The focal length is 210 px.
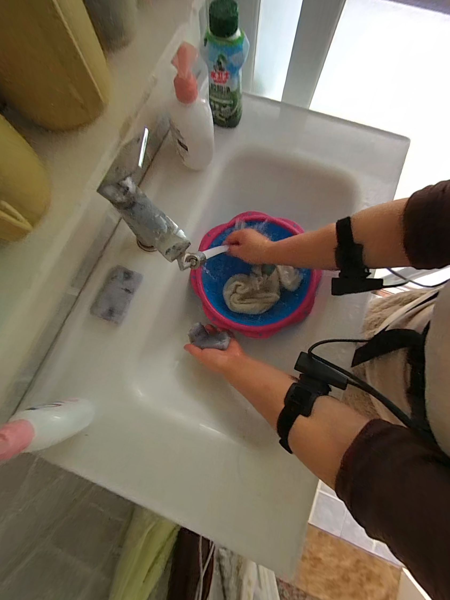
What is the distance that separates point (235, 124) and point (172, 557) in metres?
1.192

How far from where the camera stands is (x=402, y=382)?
299 mm

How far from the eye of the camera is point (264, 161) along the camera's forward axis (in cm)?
46.3

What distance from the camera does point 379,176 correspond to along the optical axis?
1.639ft

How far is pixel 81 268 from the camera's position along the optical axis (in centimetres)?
37.0

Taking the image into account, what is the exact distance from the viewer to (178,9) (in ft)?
0.814

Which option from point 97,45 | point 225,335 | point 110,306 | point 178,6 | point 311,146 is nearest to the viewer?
point 97,45

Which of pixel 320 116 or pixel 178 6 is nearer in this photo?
pixel 178 6

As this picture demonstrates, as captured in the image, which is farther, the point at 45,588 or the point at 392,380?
the point at 45,588

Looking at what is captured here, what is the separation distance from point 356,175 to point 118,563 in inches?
45.05

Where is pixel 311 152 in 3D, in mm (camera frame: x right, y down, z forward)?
(207, -354, 513)

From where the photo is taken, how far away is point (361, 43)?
450 mm

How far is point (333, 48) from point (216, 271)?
1.848 ft

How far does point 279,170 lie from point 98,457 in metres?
0.633

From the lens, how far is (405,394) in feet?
0.960

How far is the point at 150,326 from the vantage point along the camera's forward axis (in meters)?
0.434

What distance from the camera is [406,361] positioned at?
0.975ft

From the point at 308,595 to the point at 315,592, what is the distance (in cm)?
3.4

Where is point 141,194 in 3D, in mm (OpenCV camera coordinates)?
(-111, -139, 283)

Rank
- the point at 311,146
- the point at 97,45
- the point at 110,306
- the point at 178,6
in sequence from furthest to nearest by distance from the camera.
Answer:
the point at 311,146
the point at 110,306
the point at 178,6
the point at 97,45

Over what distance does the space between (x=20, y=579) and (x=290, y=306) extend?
2.698ft

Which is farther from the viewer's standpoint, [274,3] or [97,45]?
[274,3]

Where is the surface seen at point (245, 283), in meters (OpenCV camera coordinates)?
(0.045, -0.037, 0.465)
